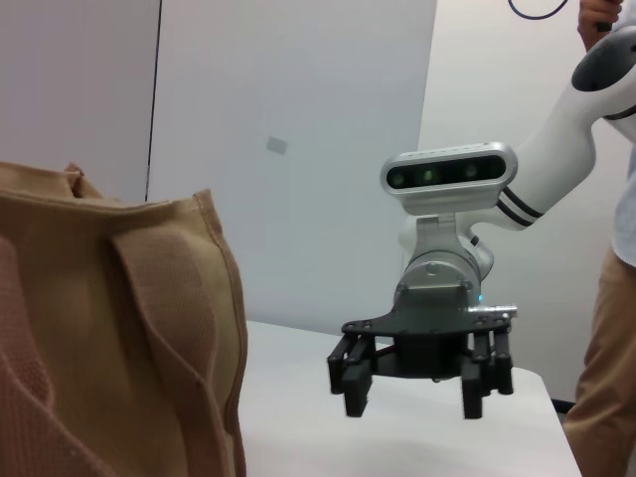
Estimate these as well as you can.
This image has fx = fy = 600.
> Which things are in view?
Robot arm, camera, black gripper, white table, brown material, person, pale wall panels
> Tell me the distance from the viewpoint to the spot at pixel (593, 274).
about 1872 millimeters
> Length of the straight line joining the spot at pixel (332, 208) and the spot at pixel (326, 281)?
about 115 millimeters
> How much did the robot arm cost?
Can't tell from the photo.
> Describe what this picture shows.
A white robot arm with a camera and a black gripper hangs over a white table, with brown fabric-like material close up on the left and a person partly visible on the right.
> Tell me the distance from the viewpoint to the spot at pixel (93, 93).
about 798 millimeters
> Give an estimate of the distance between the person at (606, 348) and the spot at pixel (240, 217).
about 741 millimeters
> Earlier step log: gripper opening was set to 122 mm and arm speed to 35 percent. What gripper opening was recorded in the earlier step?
The gripper opening was set to 122 mm.
